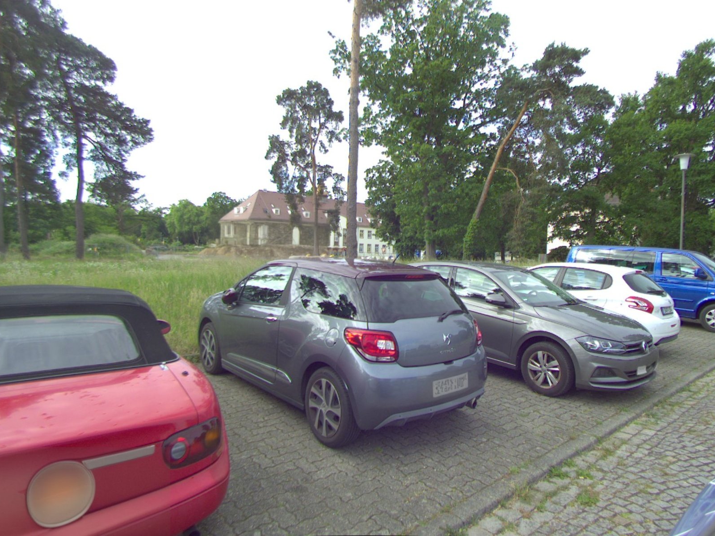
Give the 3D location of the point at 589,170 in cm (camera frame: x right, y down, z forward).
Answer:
(2844, -1144, 5357)

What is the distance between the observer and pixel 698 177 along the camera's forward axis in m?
47.0

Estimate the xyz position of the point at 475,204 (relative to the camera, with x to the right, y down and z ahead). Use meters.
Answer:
(11.70, -6.06, 43.42)

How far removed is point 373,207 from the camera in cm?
6860

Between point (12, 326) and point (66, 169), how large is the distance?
134ft

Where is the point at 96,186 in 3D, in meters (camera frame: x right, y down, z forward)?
(-23.95, -7.22, 41.26)

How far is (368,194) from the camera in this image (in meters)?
76.6

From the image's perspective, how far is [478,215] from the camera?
40.9 metres

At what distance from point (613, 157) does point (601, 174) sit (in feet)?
16.9

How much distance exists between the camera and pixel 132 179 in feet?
139

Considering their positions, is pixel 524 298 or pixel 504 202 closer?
pixel 524 298

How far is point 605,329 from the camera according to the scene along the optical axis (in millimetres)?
4899

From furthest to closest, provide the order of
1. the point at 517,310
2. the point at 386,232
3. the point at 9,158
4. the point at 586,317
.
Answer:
the point at 386,232 → the point at 9,158 → the point at 517,310 → the point at 586,317

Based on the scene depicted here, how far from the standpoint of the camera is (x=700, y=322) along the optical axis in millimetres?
11351

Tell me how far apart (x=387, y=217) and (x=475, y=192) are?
28.5m

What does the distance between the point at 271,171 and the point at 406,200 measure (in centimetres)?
1699

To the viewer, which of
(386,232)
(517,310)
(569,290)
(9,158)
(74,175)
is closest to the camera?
(517,310)

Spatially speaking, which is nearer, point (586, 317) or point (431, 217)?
point (586, 317)

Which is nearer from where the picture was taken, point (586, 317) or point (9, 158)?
point (586, 317)

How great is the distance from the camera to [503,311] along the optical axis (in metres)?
5.53

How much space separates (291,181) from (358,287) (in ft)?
169

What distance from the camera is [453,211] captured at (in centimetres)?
4195

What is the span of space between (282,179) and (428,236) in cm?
2107
